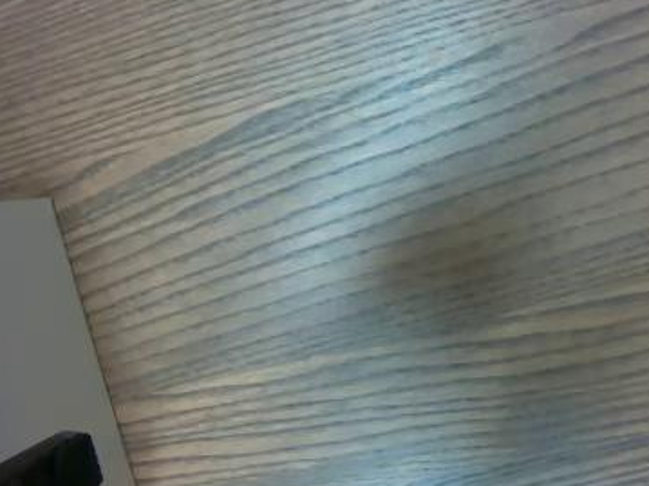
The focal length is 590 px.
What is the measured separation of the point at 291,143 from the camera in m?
0.275

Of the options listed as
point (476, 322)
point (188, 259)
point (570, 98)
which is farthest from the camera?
point (188, 259)

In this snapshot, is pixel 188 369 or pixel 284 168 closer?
pixel 284 168

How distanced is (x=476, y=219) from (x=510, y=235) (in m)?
0.017

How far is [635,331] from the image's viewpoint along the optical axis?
25.7 cm

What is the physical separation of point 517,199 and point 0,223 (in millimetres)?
227

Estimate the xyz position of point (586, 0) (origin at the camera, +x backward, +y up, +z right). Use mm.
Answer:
(-243, 103, 112)

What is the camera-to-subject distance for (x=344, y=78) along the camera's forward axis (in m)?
0.267

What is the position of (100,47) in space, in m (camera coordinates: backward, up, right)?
(-0.286, 0.092, -0.105)

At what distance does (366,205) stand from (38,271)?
0.505 ft

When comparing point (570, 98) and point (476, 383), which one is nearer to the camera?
point (570, 98)

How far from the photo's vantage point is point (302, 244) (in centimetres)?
28.1

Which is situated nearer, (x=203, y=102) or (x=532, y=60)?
(x=532, y=60)

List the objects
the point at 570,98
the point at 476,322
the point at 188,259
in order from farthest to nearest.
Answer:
the point at 188,259
the point at 476,322
the point at 570,98

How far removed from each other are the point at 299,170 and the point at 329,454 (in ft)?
0.464

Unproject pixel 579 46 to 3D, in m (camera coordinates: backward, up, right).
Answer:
(-0.246, 0.085, 0.110)

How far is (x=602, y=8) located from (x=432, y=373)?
179 millimetres

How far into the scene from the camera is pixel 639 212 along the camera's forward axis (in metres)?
0.250

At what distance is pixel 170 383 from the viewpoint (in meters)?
0.303

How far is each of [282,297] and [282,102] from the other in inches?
3.62

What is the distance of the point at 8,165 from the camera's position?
30.3 cm

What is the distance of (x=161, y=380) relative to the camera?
30.4cm

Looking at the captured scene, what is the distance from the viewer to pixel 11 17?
0.957 ft
